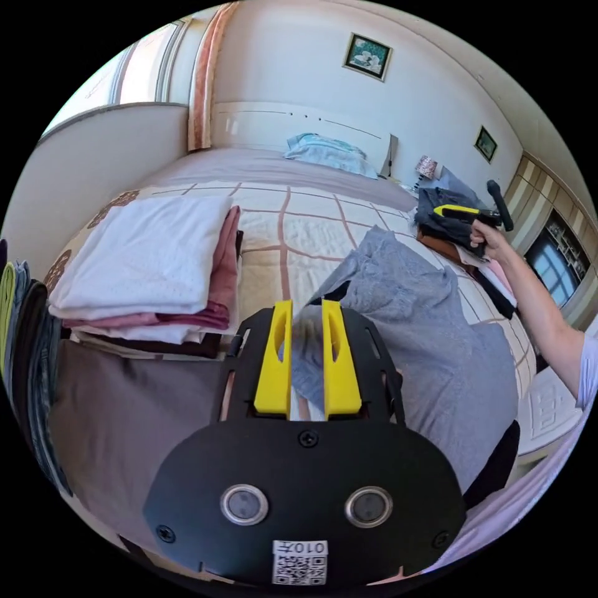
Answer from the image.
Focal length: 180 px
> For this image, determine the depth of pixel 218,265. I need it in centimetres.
Approx. 21.3 cm.
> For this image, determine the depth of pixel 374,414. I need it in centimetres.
Approx. 5.7 cm.
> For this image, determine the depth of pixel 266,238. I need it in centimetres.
Approx. 37.2 cm.
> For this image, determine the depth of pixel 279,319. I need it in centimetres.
Approx. 10.3 cm.
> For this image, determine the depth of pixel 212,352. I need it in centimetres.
Approx. 19.0 cm.
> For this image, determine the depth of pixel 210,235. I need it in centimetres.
Approx. 18.4 cm.
